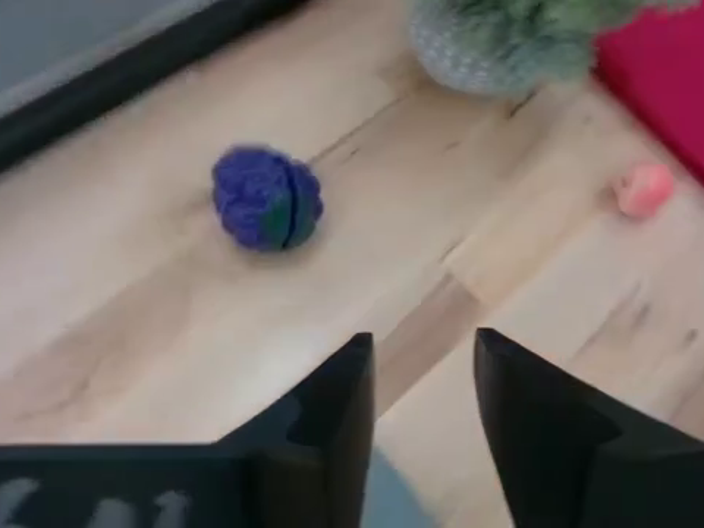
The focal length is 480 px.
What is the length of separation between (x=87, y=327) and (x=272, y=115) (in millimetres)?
151

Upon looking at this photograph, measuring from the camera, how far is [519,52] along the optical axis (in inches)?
8.50

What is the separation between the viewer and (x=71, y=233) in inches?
9.99

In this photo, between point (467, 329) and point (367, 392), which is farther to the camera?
point (467, 329)

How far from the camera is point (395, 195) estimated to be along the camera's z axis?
26.6cm

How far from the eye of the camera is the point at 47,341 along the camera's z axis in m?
0.234

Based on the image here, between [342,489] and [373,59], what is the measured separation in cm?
28.4

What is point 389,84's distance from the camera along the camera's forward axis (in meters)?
0.293

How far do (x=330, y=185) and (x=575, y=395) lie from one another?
21.3 centimetres

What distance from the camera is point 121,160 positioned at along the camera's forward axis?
0.270 m

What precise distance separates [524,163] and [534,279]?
0.238 ft

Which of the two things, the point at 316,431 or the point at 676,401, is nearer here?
the point at 316,431

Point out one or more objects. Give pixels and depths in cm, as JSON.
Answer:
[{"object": "small pink fruit", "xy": [644, 189], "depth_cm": 24.9}, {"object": "purple ball", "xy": [266, 198], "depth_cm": 21.7}]

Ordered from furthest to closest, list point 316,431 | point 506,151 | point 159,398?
1. point 506,151
2. point 159,398
3. point 316,431

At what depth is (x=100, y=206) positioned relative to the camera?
26.0 cm

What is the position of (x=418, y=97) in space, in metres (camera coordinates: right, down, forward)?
(0.041, -0.102, 0.290)

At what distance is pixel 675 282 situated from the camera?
25.3 centimetres

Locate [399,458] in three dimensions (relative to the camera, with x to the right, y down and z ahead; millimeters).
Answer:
(22, 90, 219)
